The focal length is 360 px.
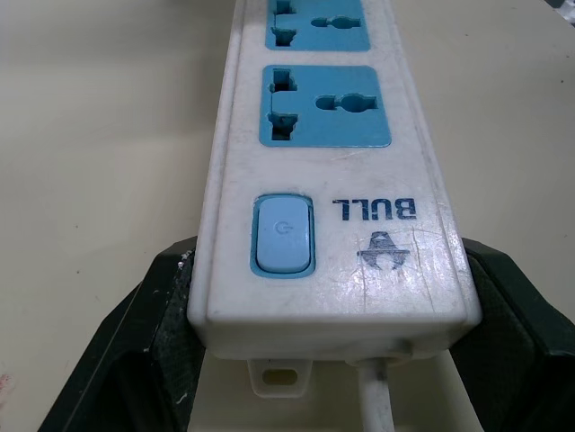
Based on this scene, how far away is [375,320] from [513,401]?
0.03m

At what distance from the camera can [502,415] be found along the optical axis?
64 mm

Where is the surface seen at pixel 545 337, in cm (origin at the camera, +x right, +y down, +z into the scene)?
(4.2, 2.0, 5.7)

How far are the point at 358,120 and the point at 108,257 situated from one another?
3.27 inches

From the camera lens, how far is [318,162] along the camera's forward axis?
84mm

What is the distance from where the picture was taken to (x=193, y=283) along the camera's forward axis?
0.227 feet

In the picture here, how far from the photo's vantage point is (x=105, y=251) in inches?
4.23

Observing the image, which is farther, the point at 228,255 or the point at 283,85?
the point at 283,85

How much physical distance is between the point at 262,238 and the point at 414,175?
3.8cm

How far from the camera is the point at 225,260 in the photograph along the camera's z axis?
0.07 meters

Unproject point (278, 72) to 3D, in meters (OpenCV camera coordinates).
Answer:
(-0.003, -0.042, 0.101)

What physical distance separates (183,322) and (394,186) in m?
0.05

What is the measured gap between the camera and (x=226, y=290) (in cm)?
6.7

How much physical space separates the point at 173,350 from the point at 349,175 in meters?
0.05

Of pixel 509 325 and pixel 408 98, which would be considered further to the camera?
pixel 408 98

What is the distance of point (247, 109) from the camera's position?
3.70 inches

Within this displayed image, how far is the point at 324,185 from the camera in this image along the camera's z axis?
80mm

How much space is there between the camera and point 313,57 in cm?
10.5

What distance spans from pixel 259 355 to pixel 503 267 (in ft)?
0.17

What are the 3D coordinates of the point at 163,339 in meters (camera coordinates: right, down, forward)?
(-0.021, 0.021, 0.060)
